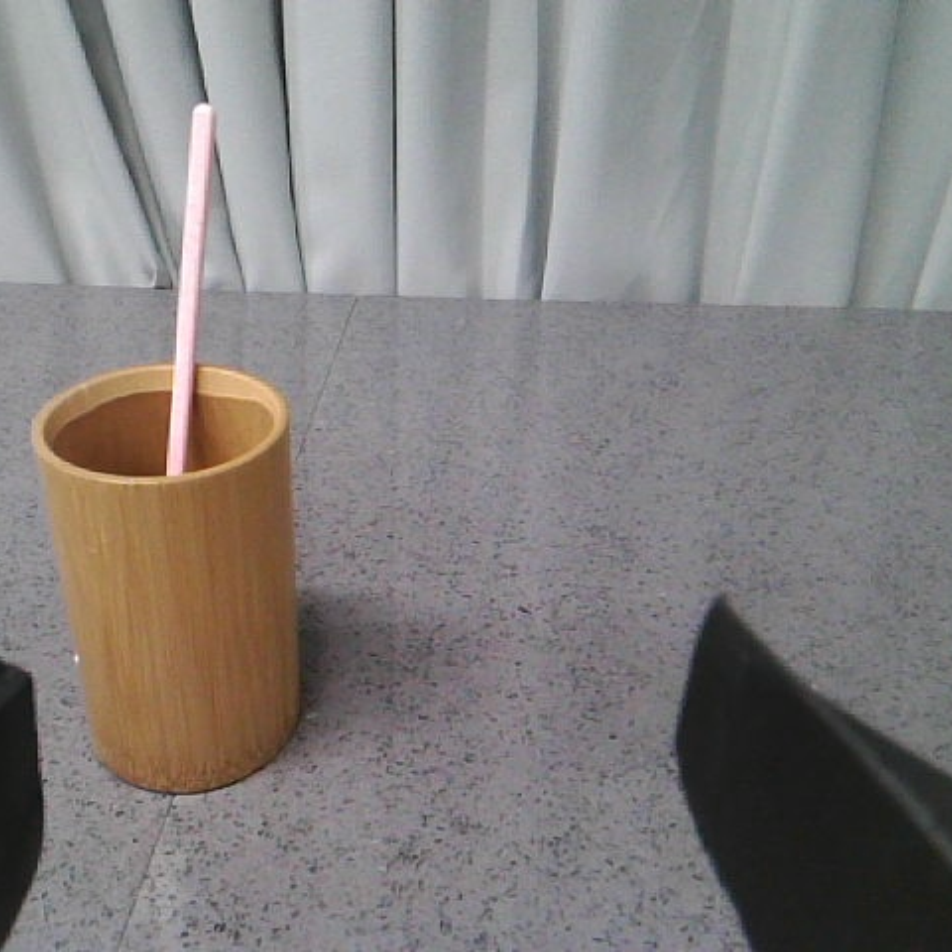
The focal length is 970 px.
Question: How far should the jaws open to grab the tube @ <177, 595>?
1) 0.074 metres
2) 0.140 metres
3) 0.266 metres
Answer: 1

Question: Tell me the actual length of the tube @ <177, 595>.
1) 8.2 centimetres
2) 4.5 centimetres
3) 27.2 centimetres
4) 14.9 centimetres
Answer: 4

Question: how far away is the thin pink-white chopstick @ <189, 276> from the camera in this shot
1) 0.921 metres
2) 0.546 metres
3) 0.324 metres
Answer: 3

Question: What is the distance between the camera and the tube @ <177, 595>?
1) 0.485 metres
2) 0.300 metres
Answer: 2

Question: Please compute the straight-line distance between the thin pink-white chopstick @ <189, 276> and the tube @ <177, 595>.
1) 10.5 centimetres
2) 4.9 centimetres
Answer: 1

